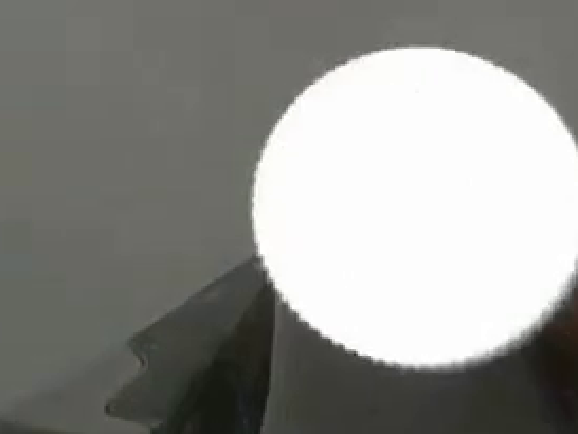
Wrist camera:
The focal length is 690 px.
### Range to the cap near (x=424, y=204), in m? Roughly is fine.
Maybe 0.07 metres.

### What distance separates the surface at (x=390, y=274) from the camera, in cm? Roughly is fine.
I'd estimate 7 centimetres.

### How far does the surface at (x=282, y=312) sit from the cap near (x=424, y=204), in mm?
approx 52 millimetres

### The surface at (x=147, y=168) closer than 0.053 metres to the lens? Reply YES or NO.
NO

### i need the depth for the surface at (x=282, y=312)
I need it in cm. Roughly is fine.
Maybe 12 centimetres.

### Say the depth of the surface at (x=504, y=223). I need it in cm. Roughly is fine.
7 centimetres or so.

